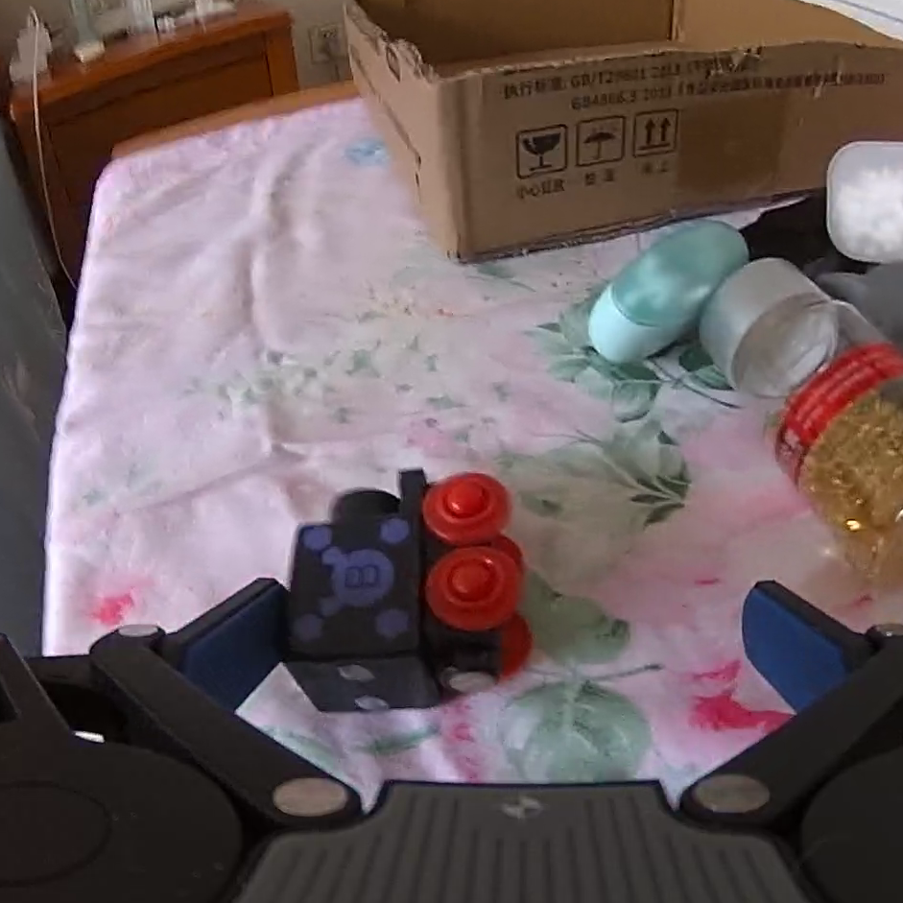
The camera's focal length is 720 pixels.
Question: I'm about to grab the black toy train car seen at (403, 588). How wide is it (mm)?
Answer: About 49 mm

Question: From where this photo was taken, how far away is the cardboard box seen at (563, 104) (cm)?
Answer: About 24.1 cm

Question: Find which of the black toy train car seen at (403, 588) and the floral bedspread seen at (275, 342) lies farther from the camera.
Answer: The floral bedspread

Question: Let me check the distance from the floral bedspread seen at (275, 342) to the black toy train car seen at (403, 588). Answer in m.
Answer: About 0.136 m

